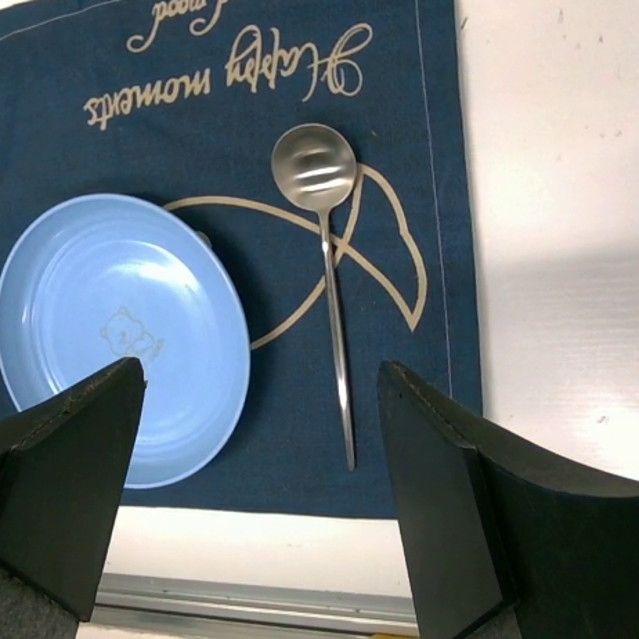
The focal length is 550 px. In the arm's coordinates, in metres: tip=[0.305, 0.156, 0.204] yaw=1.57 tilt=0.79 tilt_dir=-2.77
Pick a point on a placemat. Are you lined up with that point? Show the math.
Placemat: at (154, 89)
Spot straight below the gripper: (381, 292)
Error right in the picture: about -0.148 m
Error up in the picture: about 0.126 m
Picture right, in the arm's axes = (cos(yaw), sin(yaw)) = (cos(1.57), sin(1.57)) = (0.001, 1.000)
Picture up, in the arm's axes = (-sin(yaw), cos(yaw)) = (-1.000, 0.001)
Move = error right * picture right + error up * picture up = -0.148 * (0.001, 1.000) + 0.126 * (-1.000, 0.001) = (-0.126, -0.148) m
Goal = tip + move = (0.305, 0.156) + (-0.126, -0.148) = (0.179, 0.008) m
Length of the move = sqrt((-0.126)^2 + (-0.148)^2) = 0.194 m
Lined up (within 0.02 m)? 0.194 >= 0.02, so no
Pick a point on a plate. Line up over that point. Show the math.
Plate: at (108, 278)
Spot straight below the gripper: (381, 292)
Error right in the picture: about -0.189 m
Error up in the picture: about 0.002 m
Picture right, in the arm's axes = (cos(yaw), sin(yaw)) = (cos(1.57), sin(1.57)) = (0.001, 1.000)
Picture up, in the arm's axes = (-sin(yaw), cos(yaw)) = (-1.000, 0.001)
Move = error right * picture right + error up * picture up = -0.189 * (0.001, 1.000) + 0.002 * (-1.000, 0.001) = (-0.002, -0.189) m
Goal = tip + move = (0.305, 0.156) + (-0.002, -0.189) = (0.303, -0.033) m
Length of the move = sqrt((-0.002)^2 + (-0.189)^2) = 0.189 m
Lined up before the move (within 0.02 m)? 0.189 >= 0.02, so no
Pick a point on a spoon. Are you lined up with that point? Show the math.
Spoon: at (314, 161)
Spot straight below the gripper: (381, 292)
Error right in the picture: about -0.036 m
Error up in the picture: about 0.075 m
Picture right, in the arm's axes = (cos(yaw), sin(yaw)) = (cos(1.57), sin(1.57)) = (0.001, 1.000)
Picture up, in the arm's axes = (-sin(yaw), cos(yaw)) = (-1.000, 0.001)
Move = error right * picture right + error up * picture up = -0.036 * (0.001, 1.000) + 0.075 * (-1.000, 0.001) = (-0.075, -0.036) m
Goal = tip + move = (0.305, 0.156) + (-0.075, -0.036) = (0.230, 0.120) m
Length of the move = sqrt((-0.075)^2 + (-0.036)^2) = 0.083 m
Lined up (within 0.02 m)? 0.083 >= 0.02, so no
